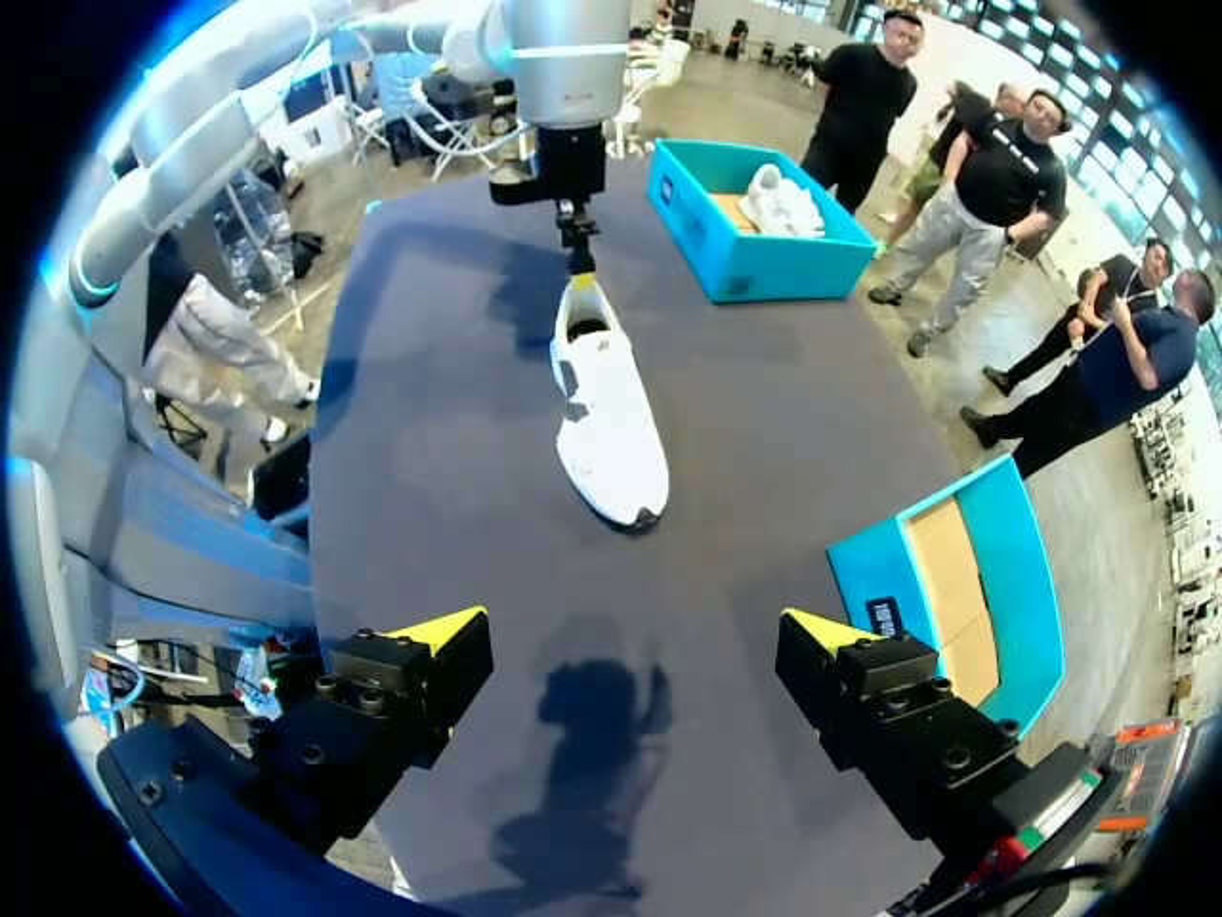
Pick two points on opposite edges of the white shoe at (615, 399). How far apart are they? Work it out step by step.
True size ≈ 9.1 cm
Endpoints: (566, 415), (645, 391)
Size in pixels = √((645 − 566)² + (415 − 391)²) = 83 px
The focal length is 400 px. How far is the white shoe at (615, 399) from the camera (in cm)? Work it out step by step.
Depth = focal length × true size / size in pixels = 400 × 9.1 / 83 = 43.9 cm
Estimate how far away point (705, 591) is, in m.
0.429
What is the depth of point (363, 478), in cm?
43.3
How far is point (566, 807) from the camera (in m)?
0.316
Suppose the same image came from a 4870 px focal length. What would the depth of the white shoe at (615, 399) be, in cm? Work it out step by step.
Depth = focal length × true size / size in pixels = 4870 × 9.1 / 83 = 533.9 cm
